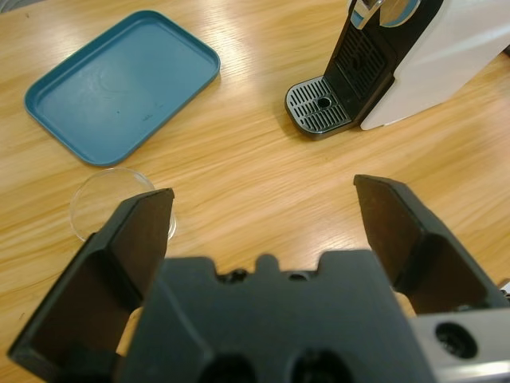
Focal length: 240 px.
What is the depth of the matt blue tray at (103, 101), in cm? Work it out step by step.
True size: about 23.8 cm
Opposite edges: (58, 139), (182, 29)
Size in the image = sqrt((182 - 58)^2 + (139 - 29)^2) = 166 px
Distance = focal length * true size / size in the image = 240 * 23.8 / 166 = 34.4 cm
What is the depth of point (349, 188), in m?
0.326
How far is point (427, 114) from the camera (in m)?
0.377
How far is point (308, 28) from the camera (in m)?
0.401
